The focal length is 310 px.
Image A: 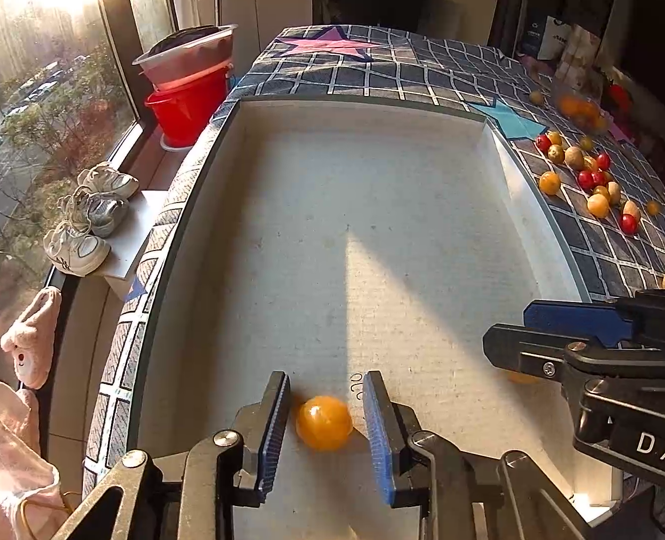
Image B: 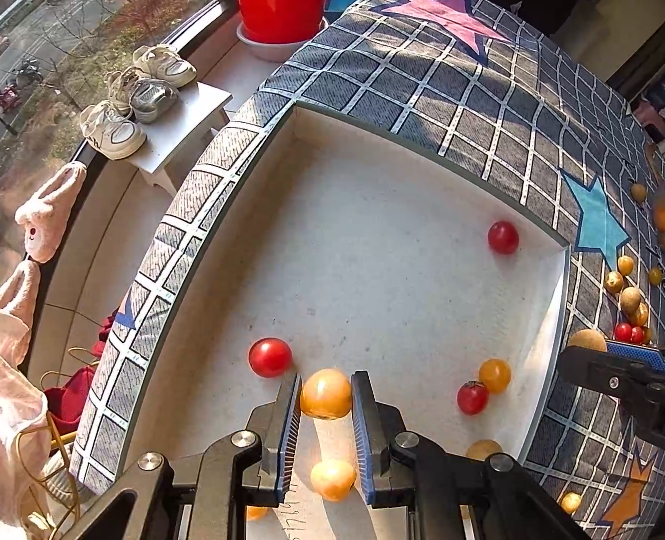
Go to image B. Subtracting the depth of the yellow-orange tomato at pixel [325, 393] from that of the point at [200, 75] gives 77 centimeters.
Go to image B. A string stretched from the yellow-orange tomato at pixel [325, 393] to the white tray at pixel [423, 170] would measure 15 centimeters.
